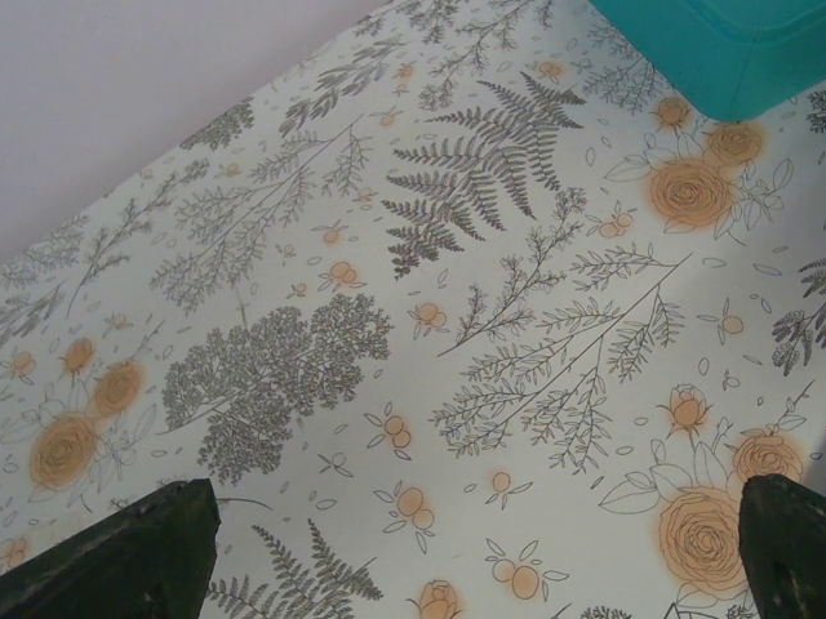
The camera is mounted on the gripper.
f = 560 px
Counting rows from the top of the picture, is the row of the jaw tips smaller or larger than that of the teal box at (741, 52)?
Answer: The row number is larger for the jaw tips.
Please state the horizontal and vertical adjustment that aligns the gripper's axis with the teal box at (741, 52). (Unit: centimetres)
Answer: Move the gripper 13.0 cm right and 7.1 cm up.
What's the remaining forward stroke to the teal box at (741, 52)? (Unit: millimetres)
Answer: It's 227 mm.
